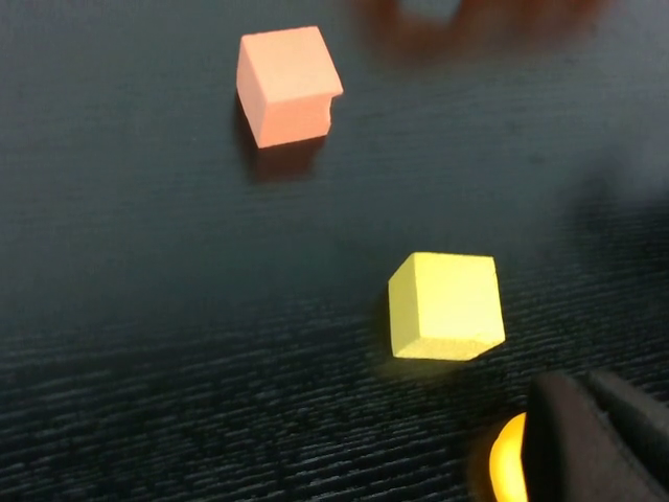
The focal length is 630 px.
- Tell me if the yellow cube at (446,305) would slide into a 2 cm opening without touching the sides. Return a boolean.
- False
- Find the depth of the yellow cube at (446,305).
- Approx. 25.7 cm.
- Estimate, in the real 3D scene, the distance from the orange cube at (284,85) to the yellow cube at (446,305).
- Approx. 12.2 cm.
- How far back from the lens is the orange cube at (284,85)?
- Approx. 28.5 cm.
